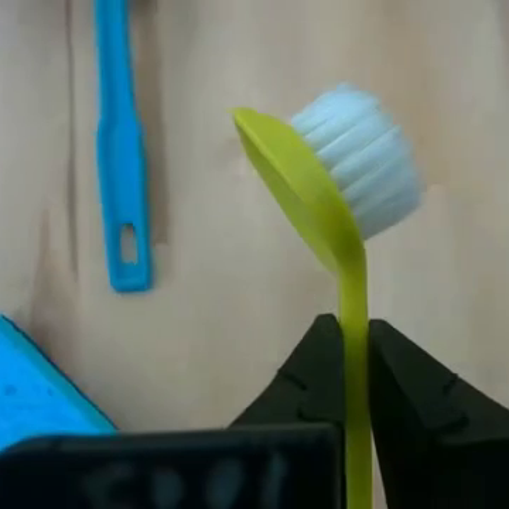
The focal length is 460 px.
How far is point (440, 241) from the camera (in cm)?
22.4
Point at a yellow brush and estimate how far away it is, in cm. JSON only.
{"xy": [331, 161], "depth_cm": 10.8}
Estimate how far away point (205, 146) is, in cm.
23.1
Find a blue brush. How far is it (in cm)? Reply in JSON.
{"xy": [120, 139], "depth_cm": 22.1}
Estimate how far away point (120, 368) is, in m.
0.21
